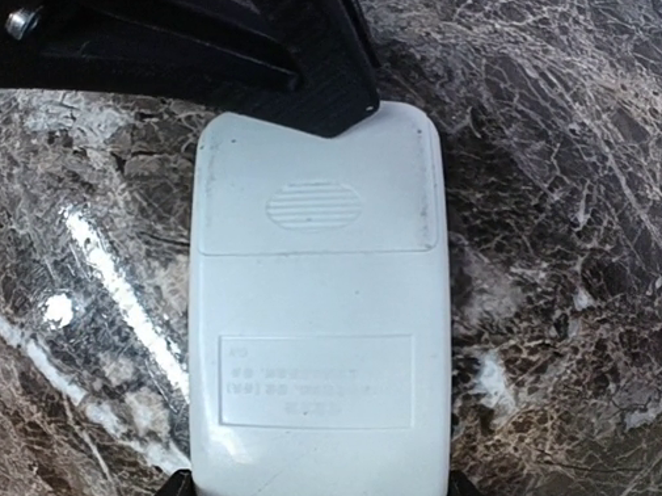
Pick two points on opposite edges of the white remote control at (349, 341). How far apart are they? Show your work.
Physical span ≈ 5.1 cm
Endpoints: (190, 341), (450, 341)
Span in pixels = 450 - 190 = 260 px
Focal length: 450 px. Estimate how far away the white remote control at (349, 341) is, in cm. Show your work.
Distance = focal length × physical span / span in pixels = 450 × 5.1 / 260 = 8.8 cm
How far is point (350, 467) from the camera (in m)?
0.080
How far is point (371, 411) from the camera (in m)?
0.081
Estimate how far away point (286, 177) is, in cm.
8.8
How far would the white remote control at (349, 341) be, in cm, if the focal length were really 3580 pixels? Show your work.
Distance = focal length × physical span / span in pixels = 3580 × 5.1 / 260 = 70.2 cm
